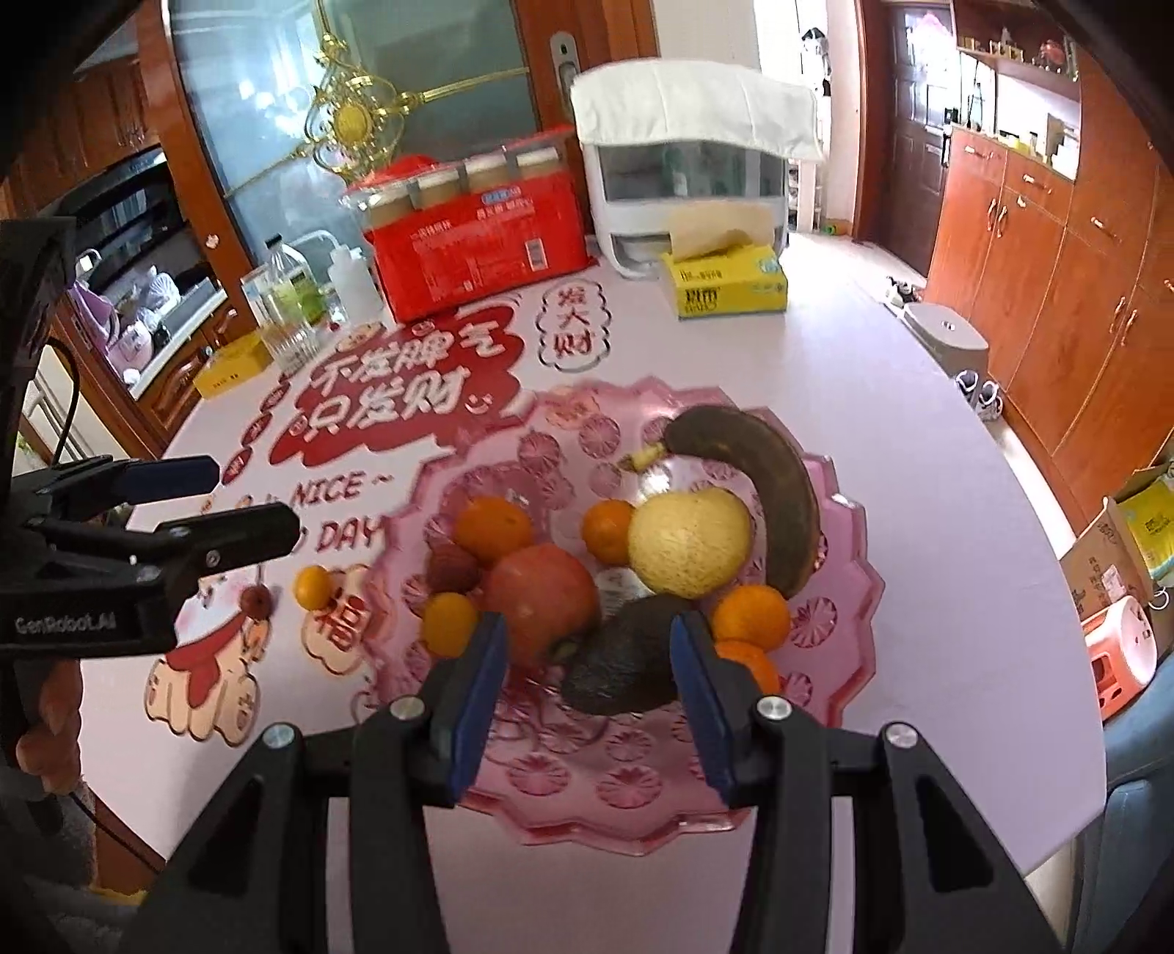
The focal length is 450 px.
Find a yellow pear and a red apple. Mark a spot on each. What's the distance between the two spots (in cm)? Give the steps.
Yellow pear: at (687, 544), depth: about 21.3 cm
Red apple: at (544, 595), depth: about 21.8 cm
Offset in the image plane: about 7.4 cm
Depth offset = 21.8 - 21.3 = 0.5 cm
Straight-line distance = sqrt(offset in the image plane^2 + depth offset^2) = sqrt(7.4^2 + 0.5^2) = 7.4 cm
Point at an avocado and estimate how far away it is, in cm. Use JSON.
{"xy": [624, 661], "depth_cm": 20.2}
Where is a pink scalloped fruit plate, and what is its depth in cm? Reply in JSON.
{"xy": [844, 661], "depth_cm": 17.3}
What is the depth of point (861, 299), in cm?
46.4
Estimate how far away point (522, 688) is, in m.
0.249
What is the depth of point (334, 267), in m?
0.544
